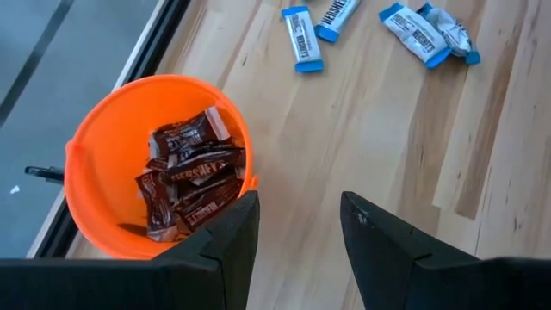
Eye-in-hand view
> Would the gripper's fingertips need to travel more than 0.08 m in a straight line to reach the orange cup?
yes
> The dark brown candy bar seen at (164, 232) to the left of the fingertips?
yes
> In the camera image, is the dark brown candy bar up or down from the orange cup?
down
